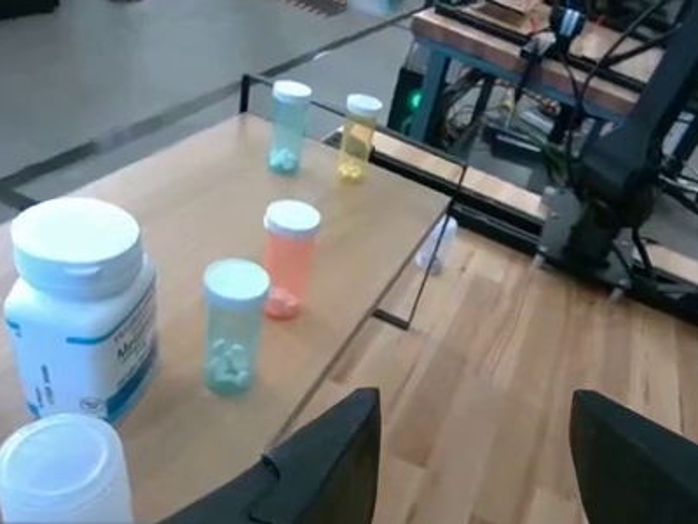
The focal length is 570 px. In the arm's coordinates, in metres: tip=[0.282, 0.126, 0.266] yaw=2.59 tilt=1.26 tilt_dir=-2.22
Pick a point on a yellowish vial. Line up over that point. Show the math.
Yellowish vial: pixel (358, 135)
Where the gripper would land: below the picture
Gap right in the picture ≈ -0.045 m
Gap up in the picture ≈ 0.349 m
Picture right, in the arm's axes = (cos(yaw), sin(yaw)) = (cos(2.59), sin(2.59)) = (-0.852, 0.524)
Picture up, in the arm's axes = (-sin(yaw), cos(yaw)) = (-0.524, -0.852)
Move = gap right * picture right + gap up * picture up = -0.045 * (-0.852, 0.524) + 0.349 * (-0.524, -0.852) = (-0.145, -0.321) m
New position = tip + move = (0.282, 0.126) + (-0.145, -0.321) = (0.137, -0.195) m
Distance to move = sqrt((-0.145)^2 + (-0.321)^2) = 0.352 m
Lined up already (within 0.02 m)? 0.352 >= 0.02, so no
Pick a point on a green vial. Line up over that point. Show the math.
Green vial: pixel (236, 327)
Where the gripper would land: below the picture
Gap right in the picture ≈ -0.072 m
Gap up in the picture ≈ 0.111 m
Picture right, in the arm's axes = (cos(yaw), sin(yaw)) = (cos(2.59), sin(2.59)) = (-0.852, 0.524)
Picture up, in the arm's axes = (-sin(yaw), cos(yaw)) = (-0.524, -0.852)
Move = gap right * picture right + gap up * picture up = -0.072 * (-0.852, 0.524) + 0.111 * (-0.524, -0.852) = (0.003, -0.132) m
New position = tip + move = (0.282, 0.126) + (0.003, -0.132) = (0.285, -0.006) m
Distance to move = sqrt(0.003^2 + (-0.132)^2) = 0.132 m
Lined up already (within 0.02 m)? 0.132 >= 0.02, so no
